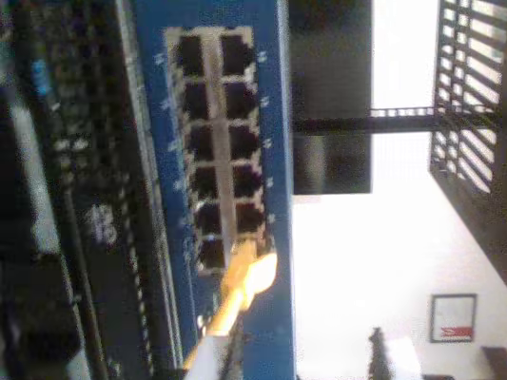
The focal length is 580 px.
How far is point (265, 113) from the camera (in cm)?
18.7
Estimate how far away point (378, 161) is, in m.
2.863
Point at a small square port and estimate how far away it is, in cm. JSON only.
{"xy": [240, 98], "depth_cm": 18.5}
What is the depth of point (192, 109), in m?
0.186
